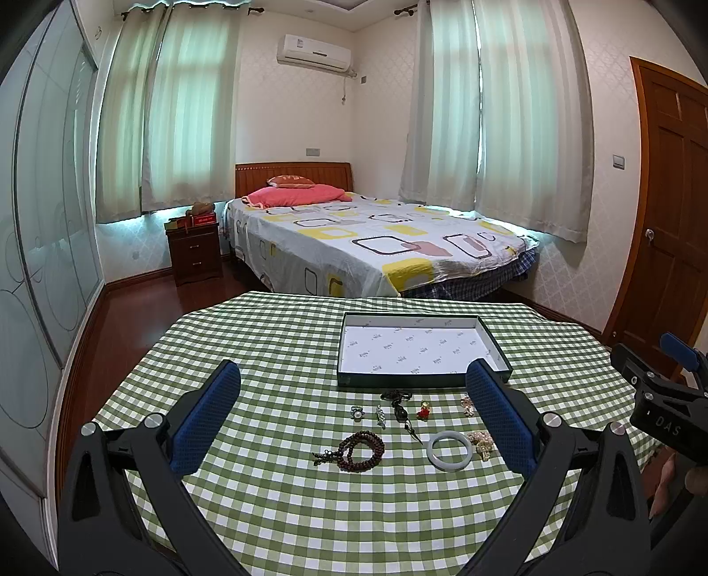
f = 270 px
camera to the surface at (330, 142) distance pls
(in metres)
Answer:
2.821 m
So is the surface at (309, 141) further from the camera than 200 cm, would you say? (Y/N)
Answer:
Y
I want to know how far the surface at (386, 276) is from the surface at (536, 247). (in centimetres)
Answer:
139.5 cm
